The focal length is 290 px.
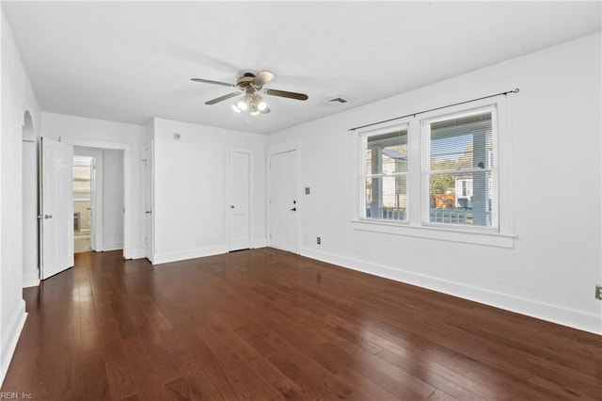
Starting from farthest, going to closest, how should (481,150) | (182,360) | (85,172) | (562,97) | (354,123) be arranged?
(85,172) → (354,123) → (481,150) → (562,97) → (182,360)

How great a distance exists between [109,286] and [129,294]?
55cm

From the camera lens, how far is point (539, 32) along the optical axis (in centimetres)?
245

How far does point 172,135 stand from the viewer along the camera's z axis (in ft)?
17.1

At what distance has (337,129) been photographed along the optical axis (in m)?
4.88

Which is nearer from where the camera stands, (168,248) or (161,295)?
(161,295)

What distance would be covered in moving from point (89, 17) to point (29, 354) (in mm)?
2615

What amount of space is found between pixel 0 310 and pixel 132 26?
2337mm

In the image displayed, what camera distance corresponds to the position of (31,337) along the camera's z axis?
2441 mm

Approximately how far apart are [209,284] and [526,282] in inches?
143

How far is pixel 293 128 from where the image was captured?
5762 mm

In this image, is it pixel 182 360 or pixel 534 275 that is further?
pixel 534 275

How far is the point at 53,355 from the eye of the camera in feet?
7.11

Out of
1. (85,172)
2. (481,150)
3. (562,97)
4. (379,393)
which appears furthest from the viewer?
(85,172)

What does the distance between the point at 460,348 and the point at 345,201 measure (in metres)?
2.80

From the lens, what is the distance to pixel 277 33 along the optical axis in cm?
242

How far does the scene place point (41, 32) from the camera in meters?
2.38

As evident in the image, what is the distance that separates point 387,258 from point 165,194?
12.9 feet

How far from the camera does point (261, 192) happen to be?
6.48 metres

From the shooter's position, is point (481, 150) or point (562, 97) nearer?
point (562, 97)

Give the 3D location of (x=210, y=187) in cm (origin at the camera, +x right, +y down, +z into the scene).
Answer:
(-180, -25, 568)

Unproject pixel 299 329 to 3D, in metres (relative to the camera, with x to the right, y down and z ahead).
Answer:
(-0.01, 1.16, 2.56)

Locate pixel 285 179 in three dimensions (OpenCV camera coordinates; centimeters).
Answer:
(-33, -44, 601)
